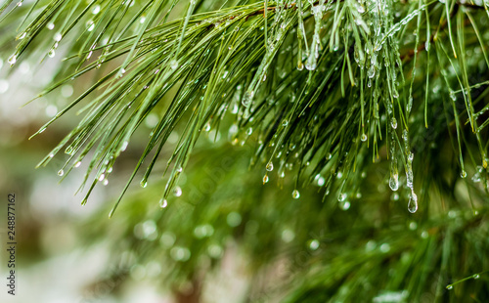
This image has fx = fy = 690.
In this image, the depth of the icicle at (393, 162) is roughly 0.41 meters.
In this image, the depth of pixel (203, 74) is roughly 0.43 meters.
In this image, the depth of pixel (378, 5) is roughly 0.40 meters.
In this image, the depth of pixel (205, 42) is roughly 0.42 meters.
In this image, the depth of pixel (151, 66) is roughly 0.41 meters.
